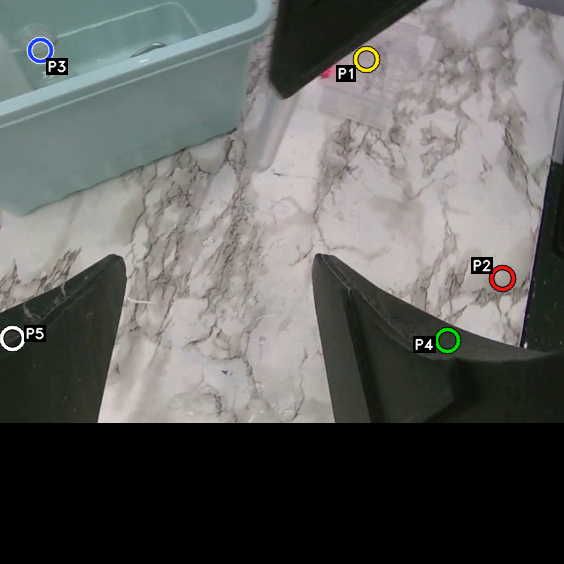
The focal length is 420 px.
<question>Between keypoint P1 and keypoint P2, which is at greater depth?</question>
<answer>Keypoint P1 is further.</answer>
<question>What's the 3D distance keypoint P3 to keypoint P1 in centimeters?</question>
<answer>Best guess: 36 cm.</answer>
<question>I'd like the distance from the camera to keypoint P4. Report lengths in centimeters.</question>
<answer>The camera is 8 cm from keypoint P4.</answer>
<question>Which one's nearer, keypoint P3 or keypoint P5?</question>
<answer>Pretty sure it's keypoint P5.</answer>
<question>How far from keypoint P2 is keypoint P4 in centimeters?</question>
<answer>Straight line: 36 cm.</answer>
